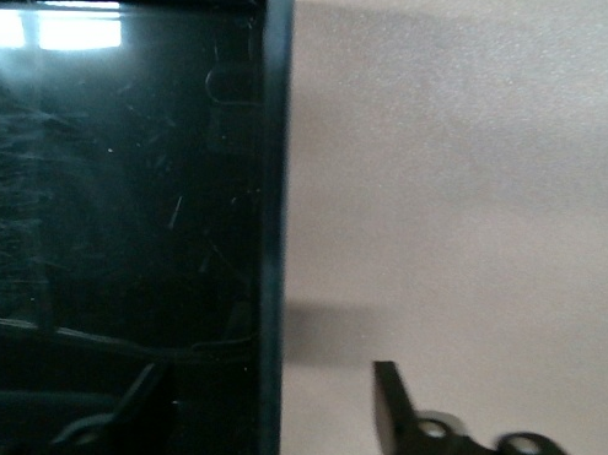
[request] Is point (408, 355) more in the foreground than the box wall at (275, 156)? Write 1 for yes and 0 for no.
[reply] 0
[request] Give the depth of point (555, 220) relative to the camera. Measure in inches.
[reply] Somewhere near 7.0 inches.
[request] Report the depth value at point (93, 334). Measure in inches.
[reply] Depth: 7.5 inches.
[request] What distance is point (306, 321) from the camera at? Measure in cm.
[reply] About 19.1 centimetres from the camera.
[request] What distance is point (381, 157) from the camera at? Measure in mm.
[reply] That's 173 millimetres.
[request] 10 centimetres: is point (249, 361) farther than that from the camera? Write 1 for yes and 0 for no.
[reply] 1
